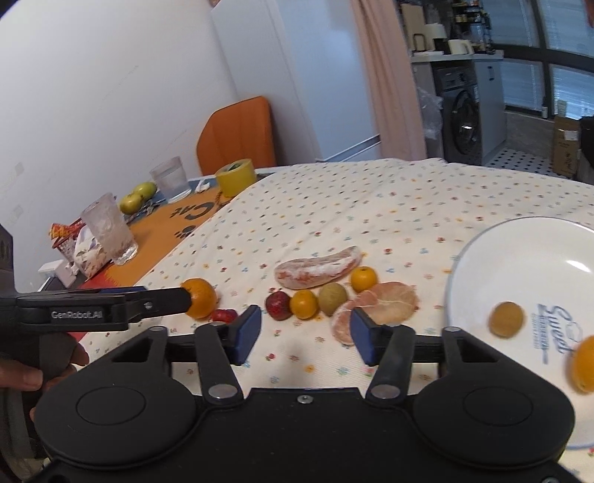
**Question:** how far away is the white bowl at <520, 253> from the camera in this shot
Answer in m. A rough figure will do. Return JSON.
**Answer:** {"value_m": 0.19}

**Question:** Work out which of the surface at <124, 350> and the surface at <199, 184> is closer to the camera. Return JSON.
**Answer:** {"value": "surface at <124, 350>"}

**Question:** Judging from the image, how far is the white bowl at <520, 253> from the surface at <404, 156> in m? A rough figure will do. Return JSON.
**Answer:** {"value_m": 1.06}

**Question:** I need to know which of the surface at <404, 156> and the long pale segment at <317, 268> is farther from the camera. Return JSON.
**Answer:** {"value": "surface at <404, 156>"}

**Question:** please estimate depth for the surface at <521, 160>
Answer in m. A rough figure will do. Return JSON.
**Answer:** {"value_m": 1.73}

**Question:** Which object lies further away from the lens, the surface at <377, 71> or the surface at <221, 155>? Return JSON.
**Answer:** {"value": "surface at <221, 155>"}

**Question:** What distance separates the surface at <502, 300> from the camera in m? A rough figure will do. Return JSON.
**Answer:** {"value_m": 0.18}

